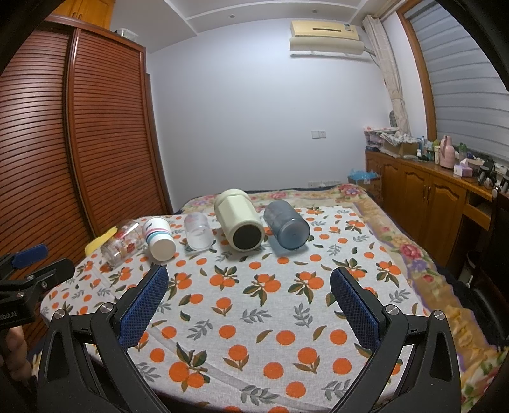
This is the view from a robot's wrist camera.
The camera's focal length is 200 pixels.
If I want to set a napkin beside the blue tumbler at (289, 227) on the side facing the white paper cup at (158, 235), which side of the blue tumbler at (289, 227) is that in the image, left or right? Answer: Left
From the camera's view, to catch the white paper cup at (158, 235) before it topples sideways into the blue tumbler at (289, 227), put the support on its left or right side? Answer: Right
